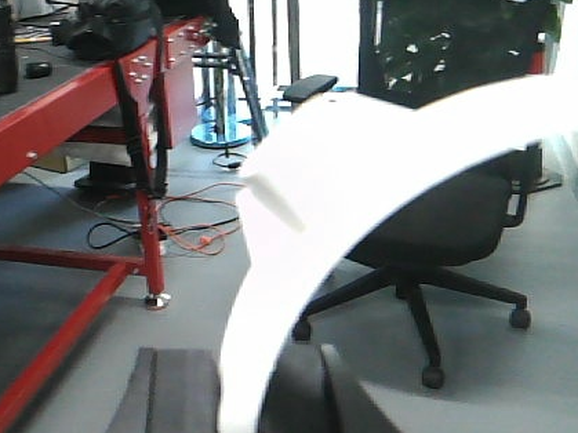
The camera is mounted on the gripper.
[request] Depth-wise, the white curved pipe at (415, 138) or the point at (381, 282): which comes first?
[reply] white curved pipe at (415, 138)
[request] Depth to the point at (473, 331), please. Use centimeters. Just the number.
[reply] 184.1
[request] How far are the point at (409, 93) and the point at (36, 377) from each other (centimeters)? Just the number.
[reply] 117.5
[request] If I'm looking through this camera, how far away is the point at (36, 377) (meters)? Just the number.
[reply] 1.540
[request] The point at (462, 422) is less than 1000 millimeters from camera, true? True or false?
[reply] false
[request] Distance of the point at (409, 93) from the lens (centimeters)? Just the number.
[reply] 185.8
